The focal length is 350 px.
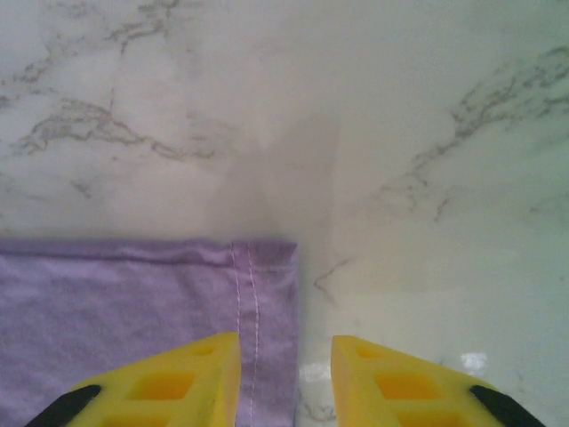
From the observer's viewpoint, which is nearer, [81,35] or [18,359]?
[81,35]

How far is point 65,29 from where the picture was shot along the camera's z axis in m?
0.10

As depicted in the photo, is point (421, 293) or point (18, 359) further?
point (18, 359)

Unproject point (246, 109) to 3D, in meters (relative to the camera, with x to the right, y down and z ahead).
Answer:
(-0.011, -0.031, 0.100)

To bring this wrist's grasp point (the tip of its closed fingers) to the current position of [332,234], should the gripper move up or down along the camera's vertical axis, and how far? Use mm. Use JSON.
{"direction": "up", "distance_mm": 31}

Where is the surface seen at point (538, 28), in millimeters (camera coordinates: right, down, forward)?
(63, -47, 86)

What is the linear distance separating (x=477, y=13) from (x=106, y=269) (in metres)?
0.13

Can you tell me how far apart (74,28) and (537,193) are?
140 mm

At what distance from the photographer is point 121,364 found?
0.13 m

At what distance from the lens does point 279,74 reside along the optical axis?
0.10 metres

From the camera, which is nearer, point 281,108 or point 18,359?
point 281,108

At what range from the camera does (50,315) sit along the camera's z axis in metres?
0.13

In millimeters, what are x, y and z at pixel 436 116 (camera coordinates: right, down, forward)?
(41, -27, 94)

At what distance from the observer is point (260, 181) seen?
105 millimetres

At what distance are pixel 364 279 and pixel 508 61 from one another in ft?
0.23

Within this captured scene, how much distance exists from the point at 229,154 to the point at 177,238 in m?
0.03

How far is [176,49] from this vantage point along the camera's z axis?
0.10 meters

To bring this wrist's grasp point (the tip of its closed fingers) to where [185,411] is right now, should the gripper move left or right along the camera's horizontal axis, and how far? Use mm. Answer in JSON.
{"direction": "left", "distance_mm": 17}

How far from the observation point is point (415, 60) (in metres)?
0.09

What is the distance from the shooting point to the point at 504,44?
0.09m

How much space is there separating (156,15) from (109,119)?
0.109 ft

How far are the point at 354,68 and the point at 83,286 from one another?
0.373 ft

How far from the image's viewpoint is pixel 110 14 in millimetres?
99

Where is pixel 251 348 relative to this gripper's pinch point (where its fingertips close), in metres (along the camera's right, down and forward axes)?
(-0.012, 0.009, 0.025)

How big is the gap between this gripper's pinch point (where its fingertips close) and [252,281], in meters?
0.03
